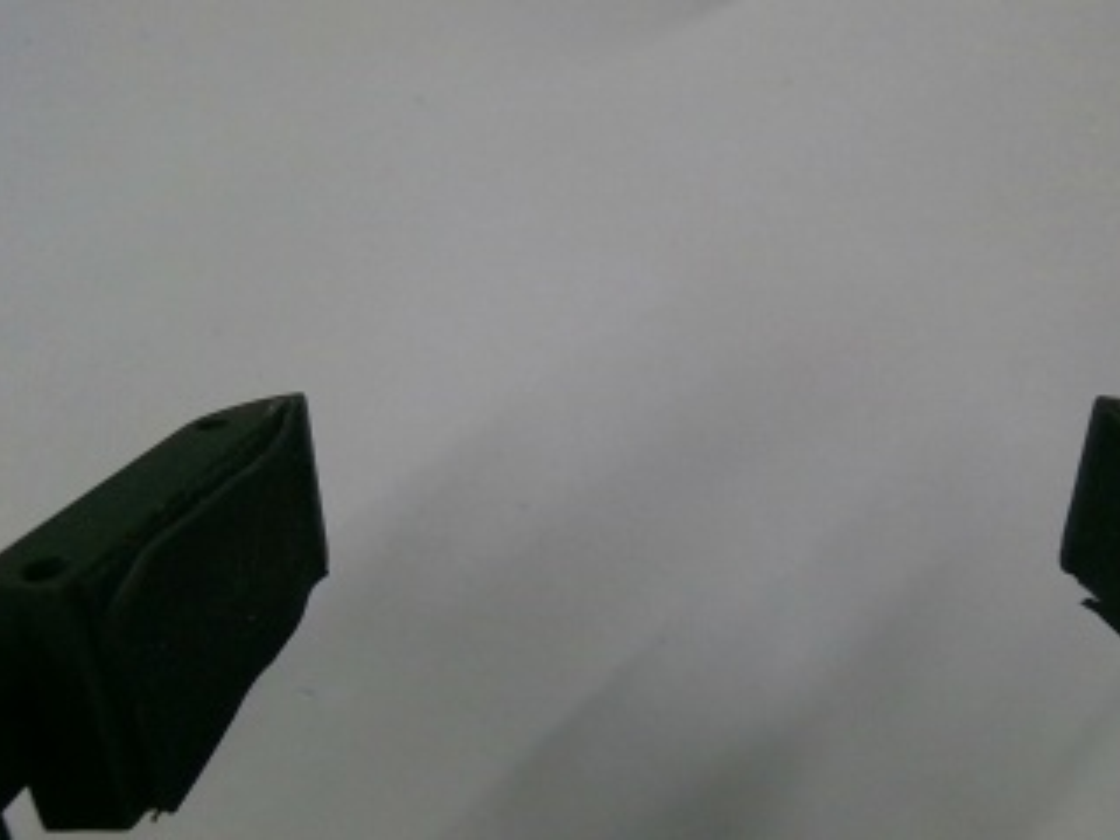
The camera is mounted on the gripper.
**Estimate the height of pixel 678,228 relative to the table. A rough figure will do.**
It's 0 inches up.

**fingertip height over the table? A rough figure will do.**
The drop is 2 inches.

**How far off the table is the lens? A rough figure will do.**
The camera is at 6 inches.

